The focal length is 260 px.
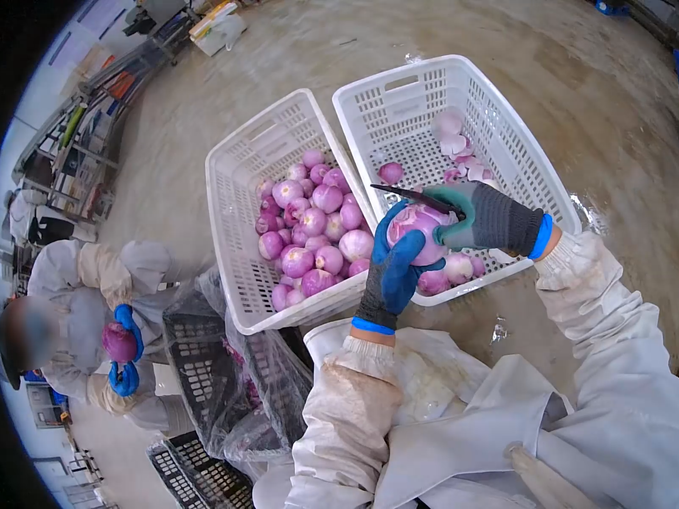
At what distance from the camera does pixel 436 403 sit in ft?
1.031

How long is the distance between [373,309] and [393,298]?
2.9 centimetres

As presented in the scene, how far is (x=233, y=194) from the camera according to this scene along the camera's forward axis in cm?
84.7

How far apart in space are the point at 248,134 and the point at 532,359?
4.085 feet

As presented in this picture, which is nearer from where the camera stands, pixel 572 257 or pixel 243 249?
pixel 572 257

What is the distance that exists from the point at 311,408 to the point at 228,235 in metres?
0.586

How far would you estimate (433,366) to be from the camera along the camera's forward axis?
0.377 metres

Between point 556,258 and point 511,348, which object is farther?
point 511,348

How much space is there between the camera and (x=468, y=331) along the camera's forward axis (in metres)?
0.700

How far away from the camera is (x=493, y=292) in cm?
70.0

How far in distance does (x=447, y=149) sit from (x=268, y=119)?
613 mm

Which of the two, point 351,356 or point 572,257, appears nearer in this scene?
point 572,257

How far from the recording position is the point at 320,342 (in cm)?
37.2

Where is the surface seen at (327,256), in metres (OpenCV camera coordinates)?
(-0.034, 0.006, 0.727)

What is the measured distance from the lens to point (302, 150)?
0.950 m

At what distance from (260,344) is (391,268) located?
0.496m

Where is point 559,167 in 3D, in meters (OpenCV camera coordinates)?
(0.853, -0.372, 0.725)

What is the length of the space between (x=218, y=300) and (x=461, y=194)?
2.167ft

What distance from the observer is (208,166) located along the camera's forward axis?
75.8 cm

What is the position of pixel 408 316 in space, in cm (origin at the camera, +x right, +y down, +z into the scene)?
(20.8, 18.8, 75.7)

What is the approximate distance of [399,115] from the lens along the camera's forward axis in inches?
30.72
